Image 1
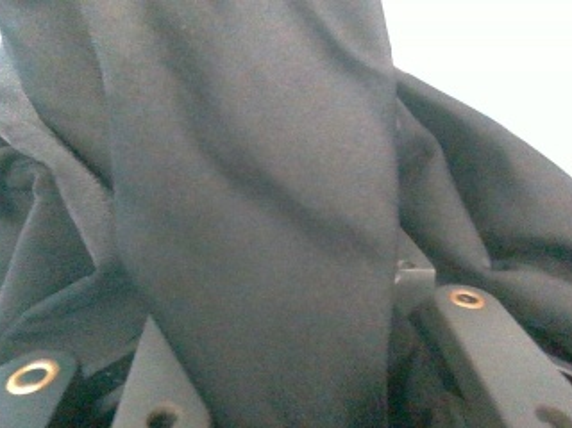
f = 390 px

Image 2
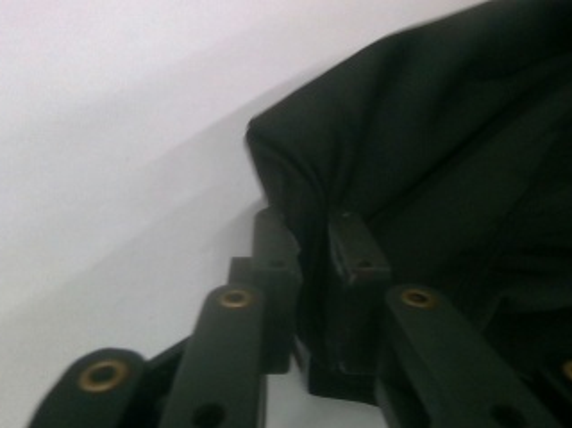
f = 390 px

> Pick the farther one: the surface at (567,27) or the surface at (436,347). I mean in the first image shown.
The surface at (567,27).
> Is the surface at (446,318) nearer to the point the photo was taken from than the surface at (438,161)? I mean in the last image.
Yes.
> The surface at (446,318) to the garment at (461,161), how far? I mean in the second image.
4.9 inches.
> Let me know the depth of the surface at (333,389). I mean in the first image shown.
2.7 inches.
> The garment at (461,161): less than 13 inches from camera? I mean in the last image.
Yes.
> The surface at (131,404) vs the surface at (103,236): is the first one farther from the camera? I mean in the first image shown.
No.
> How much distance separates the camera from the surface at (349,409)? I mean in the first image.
2.7 inches.
